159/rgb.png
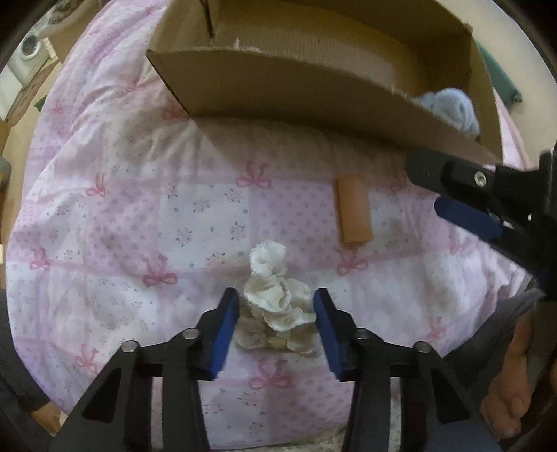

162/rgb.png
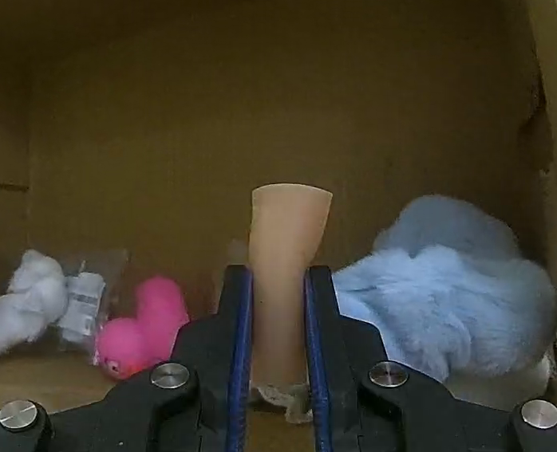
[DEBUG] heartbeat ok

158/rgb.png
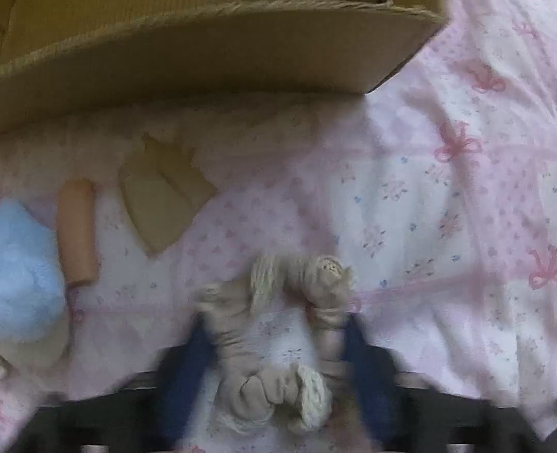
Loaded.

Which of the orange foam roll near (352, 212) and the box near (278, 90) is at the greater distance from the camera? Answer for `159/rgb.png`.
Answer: Probably the orange foam roll.
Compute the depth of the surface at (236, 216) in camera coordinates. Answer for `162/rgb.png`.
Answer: I'd say 8.6 in.
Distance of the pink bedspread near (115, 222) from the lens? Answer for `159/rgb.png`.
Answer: Somewhere near 4.5 in.
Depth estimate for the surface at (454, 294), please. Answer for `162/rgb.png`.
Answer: Somewhere near 4.4 in.
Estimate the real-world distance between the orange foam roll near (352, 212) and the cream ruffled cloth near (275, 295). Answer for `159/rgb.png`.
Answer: Looks like 3.4 in.
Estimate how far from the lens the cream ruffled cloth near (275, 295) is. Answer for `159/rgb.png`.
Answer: Depth: 4.0 in.
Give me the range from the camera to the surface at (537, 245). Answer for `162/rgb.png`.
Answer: Roughly 5.9 in from the viewpoint.
